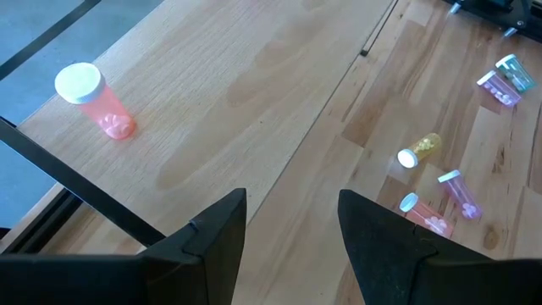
The camera's distance to the spot at column 82, row 229 comes out to 32.7 centimetres.
As far as I can tell, the spot at column 521, row 103 is 44.1 centimetres from the camera.
The camera sees the spot at column 258, row 152 at a depth of 22.0 centimetres.
Of the spot at column 286, row 75 and the spot at column 19, row 191, the camera is closer to the spot at column 286, row 75.
From the spot at column 296, row 91 to the spot at column 82, row 229 it is 30.1 centimetres.
distance from the spot at column 521, row 103 to the spot at column 19, row 191 is roughly 164.2 centimetres
Along the camera's viewing axis, the spot at column 296, row 91 is 24.4 centimetres out.
